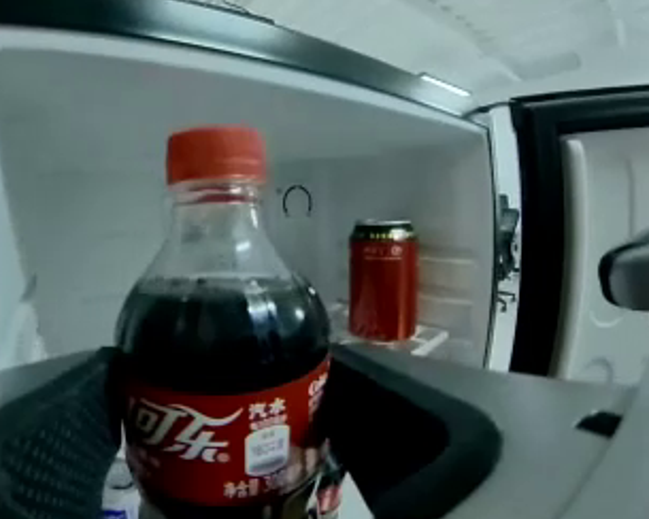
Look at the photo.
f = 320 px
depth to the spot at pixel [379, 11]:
229 cm
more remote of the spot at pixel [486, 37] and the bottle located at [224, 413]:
the spot at pixel [486, 37]
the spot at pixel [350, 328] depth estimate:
34 cm
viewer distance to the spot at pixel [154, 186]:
27 cm
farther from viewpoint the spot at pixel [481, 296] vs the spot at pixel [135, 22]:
the spot at pixel [481, 296]
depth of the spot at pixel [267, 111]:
16 cm
